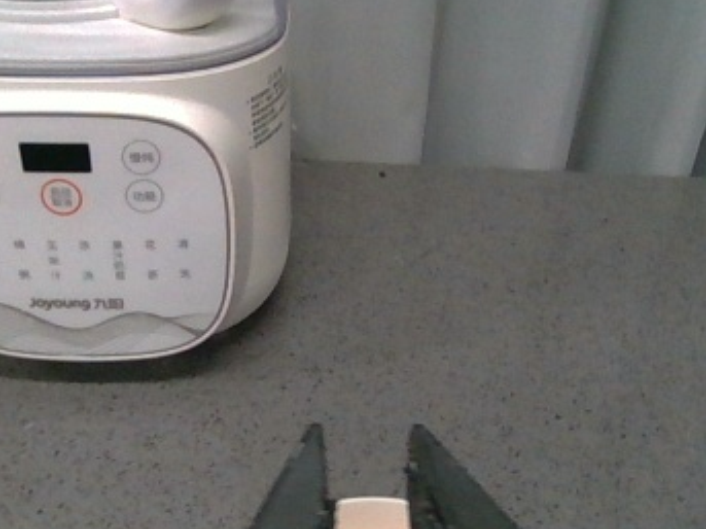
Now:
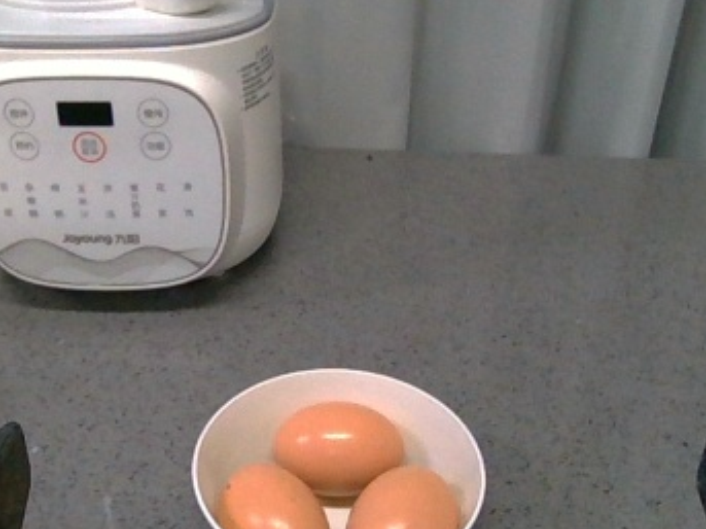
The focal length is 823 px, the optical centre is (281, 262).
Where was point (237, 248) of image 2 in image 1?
[241, 307]
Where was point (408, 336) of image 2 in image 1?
[445, 417]
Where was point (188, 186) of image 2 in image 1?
[184, 243]
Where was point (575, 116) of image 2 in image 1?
[610, 127]
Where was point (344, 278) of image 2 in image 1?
[364, 335]
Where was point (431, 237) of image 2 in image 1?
[460, 279]
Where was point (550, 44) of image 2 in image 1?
[589, 48]
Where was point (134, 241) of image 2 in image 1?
[118, 307]
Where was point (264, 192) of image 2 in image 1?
[273, 240]
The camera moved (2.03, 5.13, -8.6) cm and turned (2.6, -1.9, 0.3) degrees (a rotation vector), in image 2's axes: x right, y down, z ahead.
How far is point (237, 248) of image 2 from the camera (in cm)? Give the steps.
Same point in image 1: (241, 307)
Lens distortion: small
Corrected for the turn = (241, 307) rotated by (-2.6, 1.9, -0.3) degrees = (269, 345)
Disparity in y = 345 - 248 = 97 px
Pixels from centre = 345 - 262 = 83 px
Depth = (focal length × move down - pixels from centre × move ahead) / disparity = (823 × 5.13 - 83 × (-8.6)) / 97 = (4221.99 - (-713.8)) / 97 = 4935.79 / 97 = 50.9 cm
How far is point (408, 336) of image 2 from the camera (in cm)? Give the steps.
Same point in image 1: (445, 417)
Lens distortion: small
Corrected for the turn = (445, 417) rotated by (-2.6, 1.9, -0.3) degrees = (476, 456)
Disparity in y = 456 - 336 = 120 px
Pixels from centre = 456 - 262 = 194 px
Depth = (focal length × move down - pixels from centre × move ahead) / disparity = (823 × 5.13 - 194 × (-8.6)) / 120 = (4221.99 - (-1668.4)) / 120 = 5890.39 / 120 = 49.1 cm
